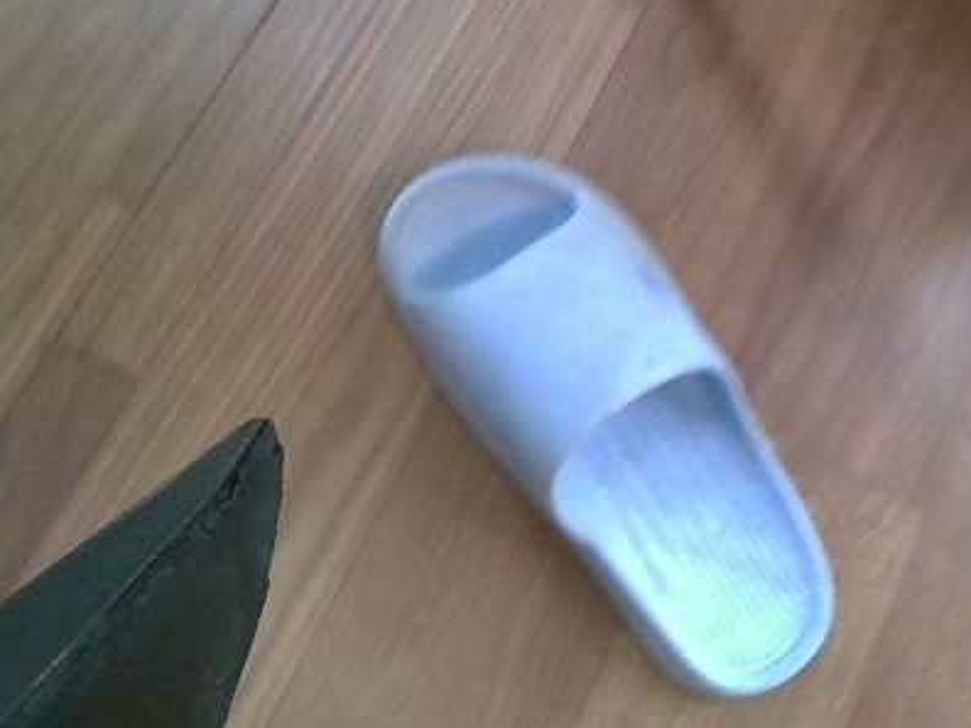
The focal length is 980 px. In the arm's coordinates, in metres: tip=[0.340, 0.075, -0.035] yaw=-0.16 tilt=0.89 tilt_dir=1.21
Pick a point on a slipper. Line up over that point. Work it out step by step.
Slipper: pixel (545, 312)
Spot straight below the gripper: (432, 545)
Gap right in the picture ≈ 0.029 m
Gap up in the picture ≈ 0.080 m
Picture right, in the arm's axes = (cos(yaw), sin(yaw)) = (cos(-0.16), sin(-0.16)) = (0.987, -0.159)
Picture up, in the arm's axes = (-sin(yaw), cos(yaw)) = (0.159, 0.987)
Move = gap right * picture right + gap up * picture up = 0.029 * (0.987, -0.159) + 0.080 * (0.159, 0.987) = (0.041, 0.074) m
Goal = tip + move = (0.340, 0.075) + (0.041, 0.074) = (0.381, 0.149) m
Length of the move = sqrt(0.041^2 + 0.074^2) = 0.085 m
Lined up before moving (within 0.02 m)? 0.085 >= 0.02, so no
